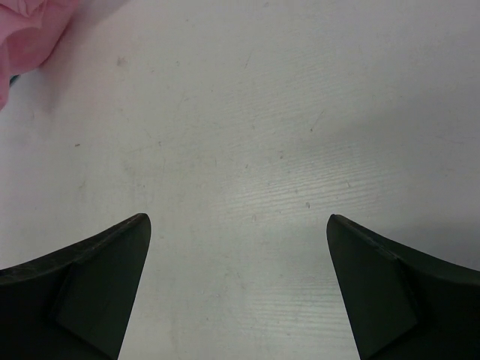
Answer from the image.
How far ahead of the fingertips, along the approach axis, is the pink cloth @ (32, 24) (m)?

The remaining forward travel before the fingers are even with the pink cloth is 0.322 metres.

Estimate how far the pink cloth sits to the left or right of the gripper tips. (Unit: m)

For the fingers to line up with the pink cloth, the hand should shift 0.268 metres left.

